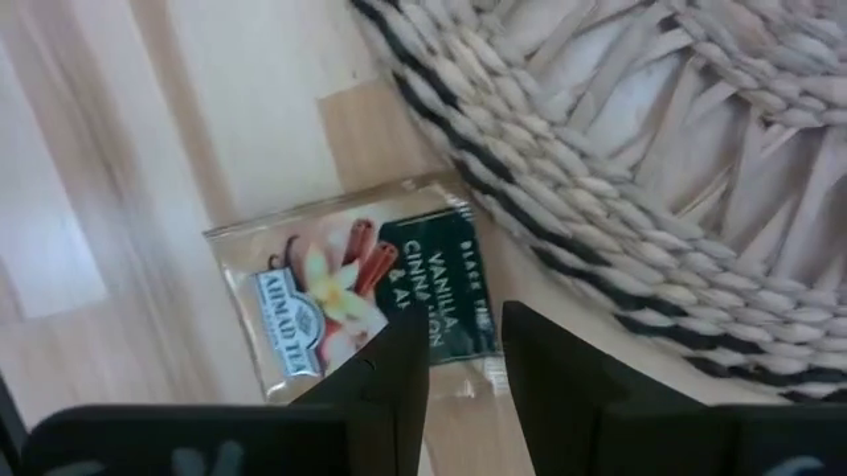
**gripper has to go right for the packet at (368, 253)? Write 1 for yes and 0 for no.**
0

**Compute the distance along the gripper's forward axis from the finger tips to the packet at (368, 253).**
0.7 in.

